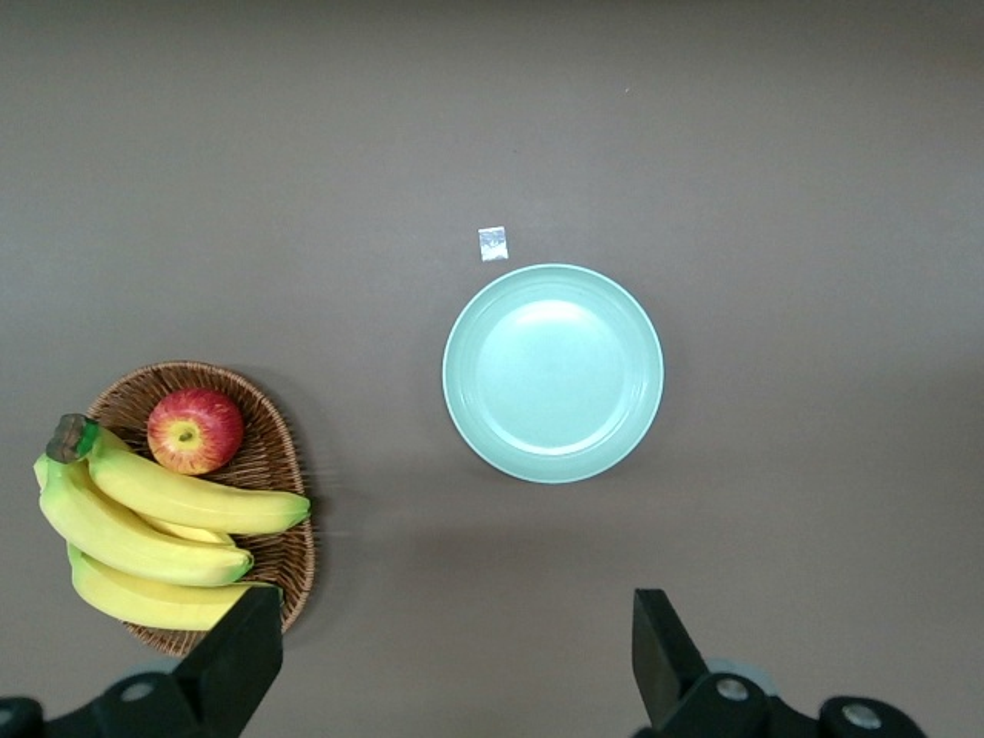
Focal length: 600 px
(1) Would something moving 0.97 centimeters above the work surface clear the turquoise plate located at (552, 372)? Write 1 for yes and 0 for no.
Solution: 0
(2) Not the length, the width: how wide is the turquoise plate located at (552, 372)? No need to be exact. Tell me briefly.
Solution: 20 centimeters
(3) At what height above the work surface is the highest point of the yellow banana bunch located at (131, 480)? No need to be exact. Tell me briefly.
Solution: It reaches 14 centimeters.
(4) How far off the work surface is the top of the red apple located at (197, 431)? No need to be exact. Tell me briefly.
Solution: Its top is 7 centimeters up.
